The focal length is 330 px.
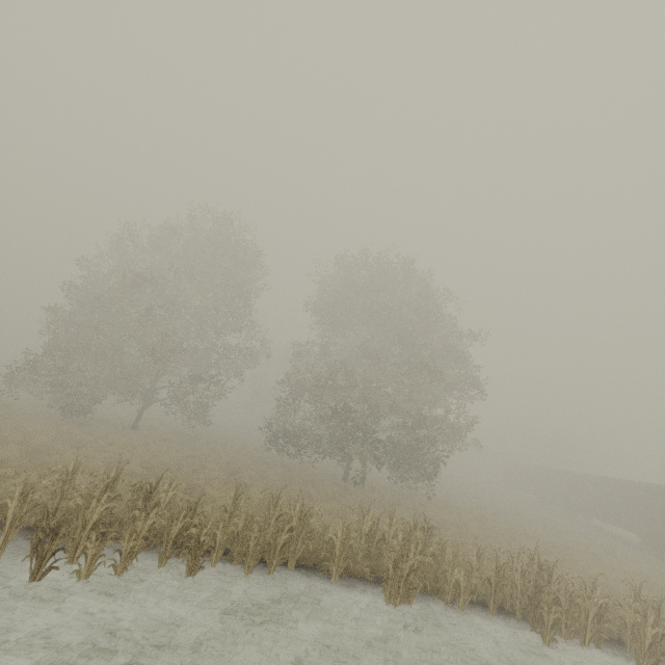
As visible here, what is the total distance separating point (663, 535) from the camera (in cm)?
2262

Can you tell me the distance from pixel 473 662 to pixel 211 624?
20.1ft

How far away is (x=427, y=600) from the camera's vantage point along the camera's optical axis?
32.7 feet

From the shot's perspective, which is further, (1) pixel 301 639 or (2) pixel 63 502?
(2) pixel 63 502

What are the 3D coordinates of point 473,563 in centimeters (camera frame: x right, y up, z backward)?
(468, -768, -1105)

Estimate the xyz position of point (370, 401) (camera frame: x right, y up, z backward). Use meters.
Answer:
(2.62, -4.77, -22.95)

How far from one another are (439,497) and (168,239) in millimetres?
30042

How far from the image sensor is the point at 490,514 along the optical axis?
26.1m

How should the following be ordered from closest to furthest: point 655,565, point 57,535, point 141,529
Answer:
point 57,535 → point 141,529 → point 655,565

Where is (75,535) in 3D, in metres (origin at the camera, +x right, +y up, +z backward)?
(-5.86, -4.63, -7.57)

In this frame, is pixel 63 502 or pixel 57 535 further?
pixel 63 502

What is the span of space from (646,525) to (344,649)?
95.8ft

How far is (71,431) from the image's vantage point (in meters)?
18.8

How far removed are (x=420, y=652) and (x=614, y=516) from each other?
3044 cm

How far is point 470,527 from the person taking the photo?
1980 cm

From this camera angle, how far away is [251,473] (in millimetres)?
19859

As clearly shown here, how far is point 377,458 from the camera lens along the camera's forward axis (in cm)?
2134

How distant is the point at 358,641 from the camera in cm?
754

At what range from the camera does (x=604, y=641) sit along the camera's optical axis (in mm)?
10023

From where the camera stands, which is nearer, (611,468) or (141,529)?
(141,529)

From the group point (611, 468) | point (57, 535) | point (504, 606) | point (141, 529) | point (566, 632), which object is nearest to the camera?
point (57, 535)

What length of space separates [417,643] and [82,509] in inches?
335

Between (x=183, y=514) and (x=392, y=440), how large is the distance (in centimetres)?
1727
